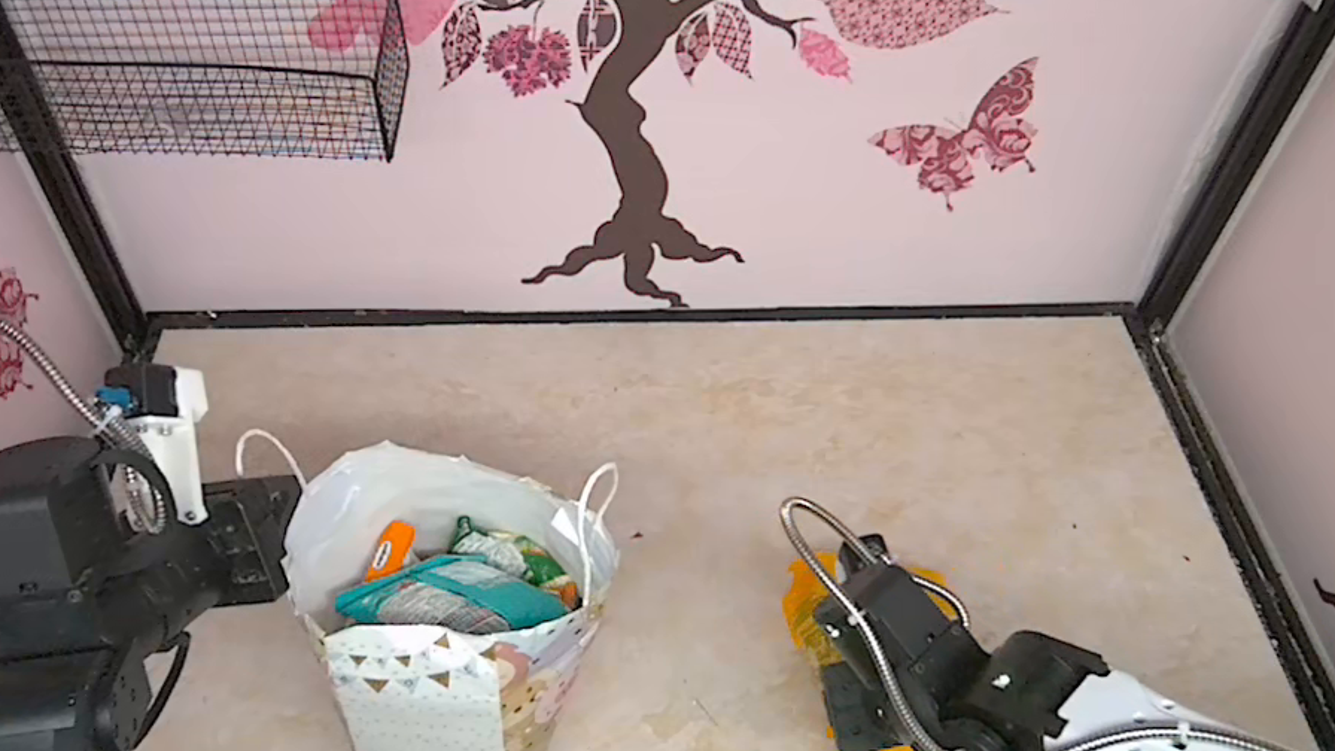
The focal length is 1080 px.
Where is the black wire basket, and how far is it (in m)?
(81, 66), 1.228 m
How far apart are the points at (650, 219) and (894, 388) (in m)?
0.323
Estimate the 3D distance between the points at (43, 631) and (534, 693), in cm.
34.1
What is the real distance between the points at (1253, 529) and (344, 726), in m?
0.928
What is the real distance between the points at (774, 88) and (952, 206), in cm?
26.9
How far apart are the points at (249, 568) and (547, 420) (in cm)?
56.2
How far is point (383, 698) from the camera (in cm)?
72.9
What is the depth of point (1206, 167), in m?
1.142
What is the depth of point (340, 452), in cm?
78.4
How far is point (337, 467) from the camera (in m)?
0.781
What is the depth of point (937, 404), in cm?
117.0
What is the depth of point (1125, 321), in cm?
125.0
